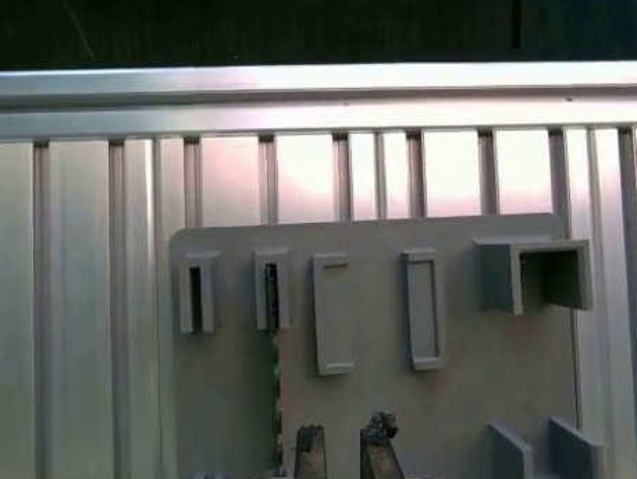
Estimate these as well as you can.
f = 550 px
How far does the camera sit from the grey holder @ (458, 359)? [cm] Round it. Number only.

29

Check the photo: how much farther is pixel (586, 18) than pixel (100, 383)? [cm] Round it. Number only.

85

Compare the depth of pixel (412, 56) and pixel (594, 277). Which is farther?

pixel (412, 56)

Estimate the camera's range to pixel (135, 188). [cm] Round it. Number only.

28

